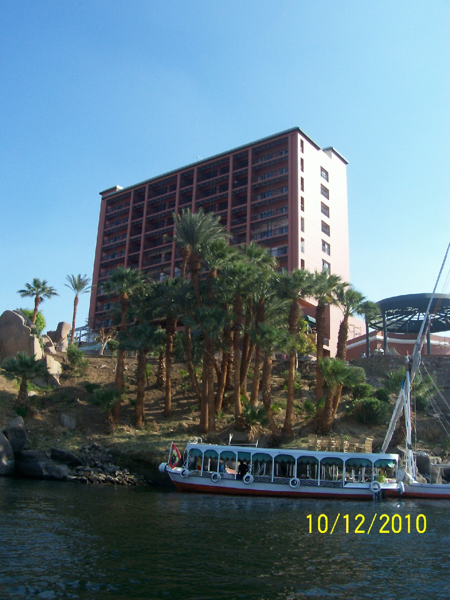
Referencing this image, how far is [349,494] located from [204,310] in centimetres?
1659

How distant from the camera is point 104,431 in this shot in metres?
41.9

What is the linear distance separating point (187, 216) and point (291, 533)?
1106 inches

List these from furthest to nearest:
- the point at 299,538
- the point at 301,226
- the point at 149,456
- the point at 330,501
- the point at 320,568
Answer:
the point at 301,226 → the point at 149,456 → the point at 330,501 → the point at 299,538 → the point at 320,568

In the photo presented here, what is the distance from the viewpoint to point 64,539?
16.0m

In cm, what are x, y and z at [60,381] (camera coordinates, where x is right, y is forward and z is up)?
(-1625, 5044, -810)

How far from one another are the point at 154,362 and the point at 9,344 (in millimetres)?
15253

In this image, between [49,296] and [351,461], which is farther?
[49,296]

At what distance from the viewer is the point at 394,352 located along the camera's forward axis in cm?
5428

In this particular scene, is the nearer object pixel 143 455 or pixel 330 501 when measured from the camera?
pixel 330 501

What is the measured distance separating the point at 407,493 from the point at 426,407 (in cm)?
1349

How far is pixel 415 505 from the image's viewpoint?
27750 millimetres

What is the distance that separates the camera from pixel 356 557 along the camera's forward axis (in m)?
15.4

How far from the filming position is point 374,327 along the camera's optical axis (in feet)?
204

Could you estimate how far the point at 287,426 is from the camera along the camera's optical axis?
37875 mm

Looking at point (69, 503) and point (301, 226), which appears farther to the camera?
point (301, 226)

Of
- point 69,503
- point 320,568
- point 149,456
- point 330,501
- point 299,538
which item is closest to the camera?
point 320,568

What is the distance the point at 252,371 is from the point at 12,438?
2542 cm

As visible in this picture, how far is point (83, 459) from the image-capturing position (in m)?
36.9

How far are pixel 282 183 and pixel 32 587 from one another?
224 ft

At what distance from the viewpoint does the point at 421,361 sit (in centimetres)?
4834

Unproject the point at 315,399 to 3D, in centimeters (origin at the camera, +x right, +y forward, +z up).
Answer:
(827, 4625, -904)

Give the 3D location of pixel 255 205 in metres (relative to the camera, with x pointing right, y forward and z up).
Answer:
(4.62, 76.88, 14.19)
